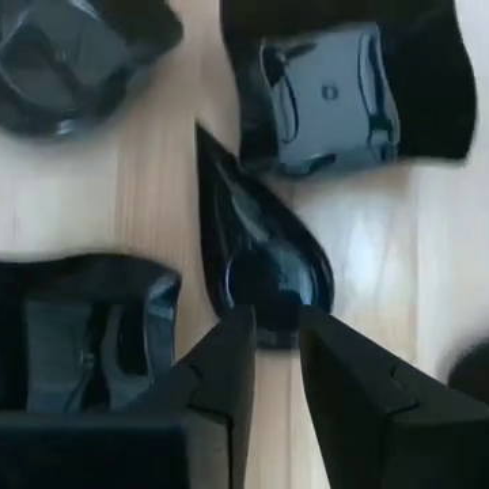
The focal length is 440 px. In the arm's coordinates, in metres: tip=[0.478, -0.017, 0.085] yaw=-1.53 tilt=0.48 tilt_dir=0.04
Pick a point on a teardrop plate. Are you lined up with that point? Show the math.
Teardrop plate: pixel (262, 258)
Spot straight below the gripper: (260, 312)
Gap right in the picture ≈ 0.001 m
Gap up in the picture ≈ 0.021 m
Picture right, in the arm's axes = (cos(yaw), sin(yaw)) = (cos(-1.53), sin(-1.53)) = (0.041, -0.999)
Picture up, in the arm's axes = (-sin(yaw), cos(yaw)) = (0.999, 0.041)
Move = gap right · picture right + gap up · picture up = 0.001 · (0.041, -0.999) + 0.021 · (0.999, 0.041) = (0.021, 0.000) m
Target = tip + move = (0.478, -0.017) + (0.021, 0.000) = (0.499, -0.017) m
Distance to move = √(0.021² + 0.000²) = 0.021 m
Lined up (within 0.02 m)? 0.021 ≥ 0.02, so no
